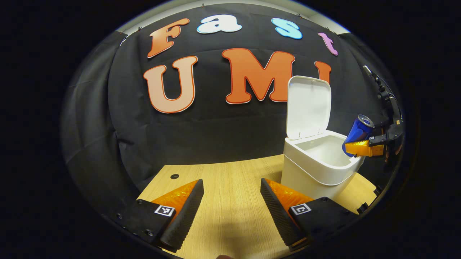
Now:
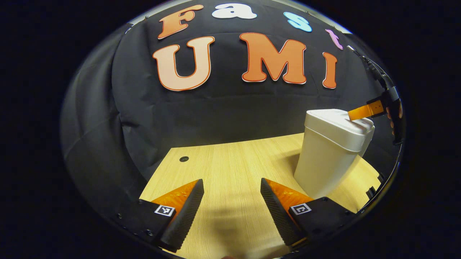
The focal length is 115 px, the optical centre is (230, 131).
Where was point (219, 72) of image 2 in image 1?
[204, 94]
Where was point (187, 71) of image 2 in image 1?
[174, 93]
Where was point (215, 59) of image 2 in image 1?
[200, 81]
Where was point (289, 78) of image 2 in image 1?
[276, 96]
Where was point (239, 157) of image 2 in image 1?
[225, 178]
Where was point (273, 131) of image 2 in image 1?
[262, 151]
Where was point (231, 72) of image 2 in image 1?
[216, 94]
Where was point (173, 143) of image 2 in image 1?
[165, 161]
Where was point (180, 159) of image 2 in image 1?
[171, 176]
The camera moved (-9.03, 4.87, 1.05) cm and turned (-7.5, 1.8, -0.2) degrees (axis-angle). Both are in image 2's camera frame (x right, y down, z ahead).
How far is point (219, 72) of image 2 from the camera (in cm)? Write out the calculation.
Match in image 1: (204, 94)
Lens distortion: too large to triangulate
Depth ≈ 47.5 cm
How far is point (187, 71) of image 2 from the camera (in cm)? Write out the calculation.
Match in image 1: (174, 93)
Lens distortion: too large to triangulate
Depth ≈ 45.5 cm
